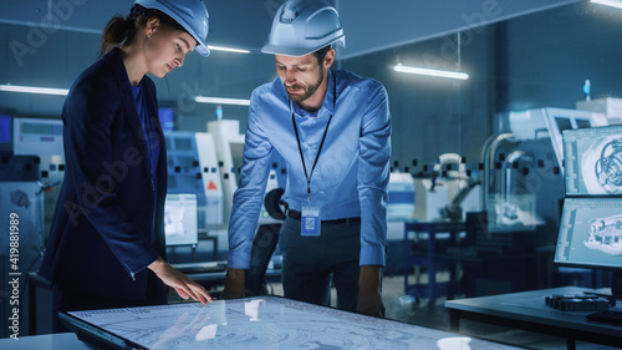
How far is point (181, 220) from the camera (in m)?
4.203
